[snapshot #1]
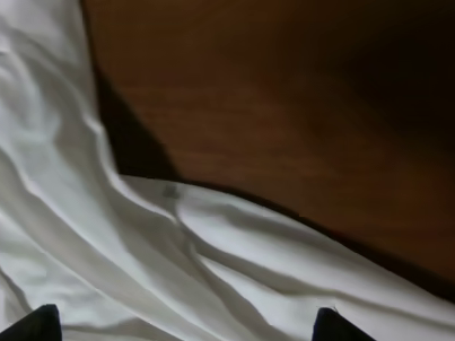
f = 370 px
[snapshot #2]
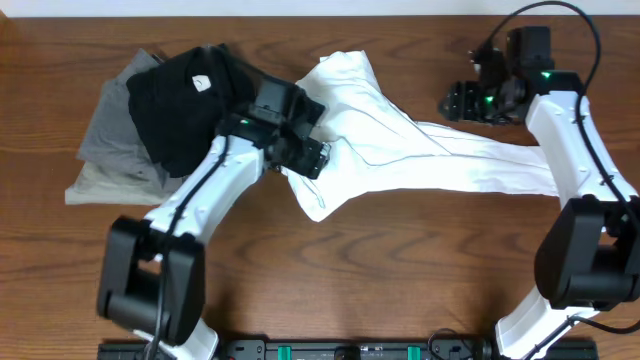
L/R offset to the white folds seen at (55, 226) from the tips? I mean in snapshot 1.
0.093 metres left.
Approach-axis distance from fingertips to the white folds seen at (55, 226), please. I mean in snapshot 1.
0.154 metres.
